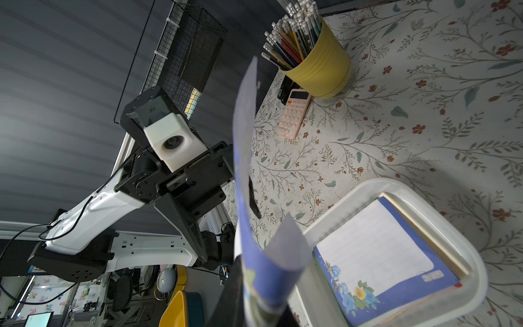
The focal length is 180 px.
how far in front of the tool tip is the white storage box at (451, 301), along the approach
Give it in centimeters. Digits only.

7.4

Left of the end effector or right of it, where's the white storage box?

right

